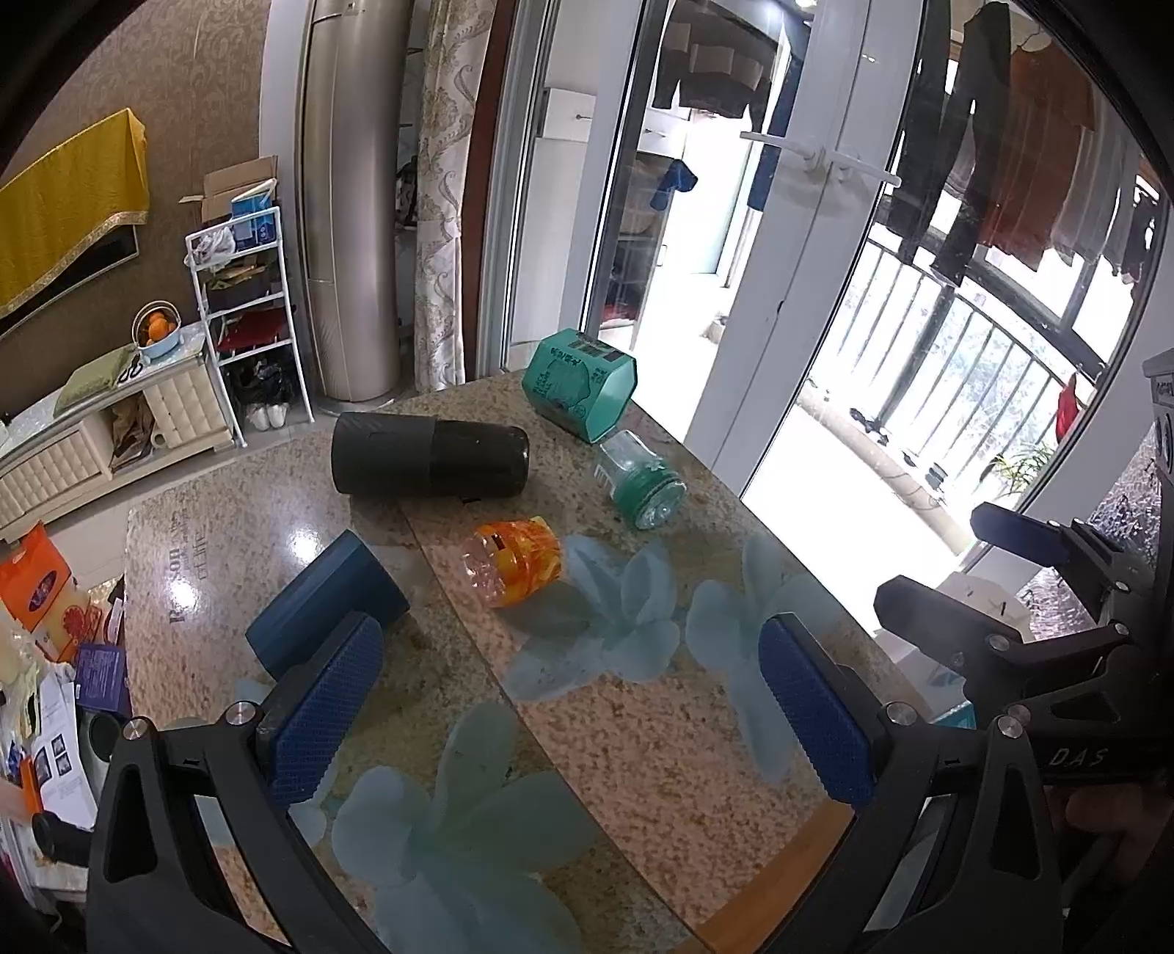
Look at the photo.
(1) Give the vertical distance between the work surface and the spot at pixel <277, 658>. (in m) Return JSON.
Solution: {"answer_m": 0.050}
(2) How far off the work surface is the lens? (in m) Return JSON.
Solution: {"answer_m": 0.323}
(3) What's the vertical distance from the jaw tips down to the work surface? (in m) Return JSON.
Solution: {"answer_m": 0.206}
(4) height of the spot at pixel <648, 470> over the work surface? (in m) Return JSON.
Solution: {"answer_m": 0.062}
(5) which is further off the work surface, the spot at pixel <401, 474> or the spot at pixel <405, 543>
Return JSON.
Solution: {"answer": "spot at pixel <401, 474>"}
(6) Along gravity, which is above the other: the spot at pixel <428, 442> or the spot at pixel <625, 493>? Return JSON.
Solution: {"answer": "spot at pixel <428, 442>"}
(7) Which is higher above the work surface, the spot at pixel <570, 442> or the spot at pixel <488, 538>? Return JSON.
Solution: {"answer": "spot at pixel <488, 538>"}
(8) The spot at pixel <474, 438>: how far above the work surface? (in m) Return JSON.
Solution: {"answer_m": 0.069}
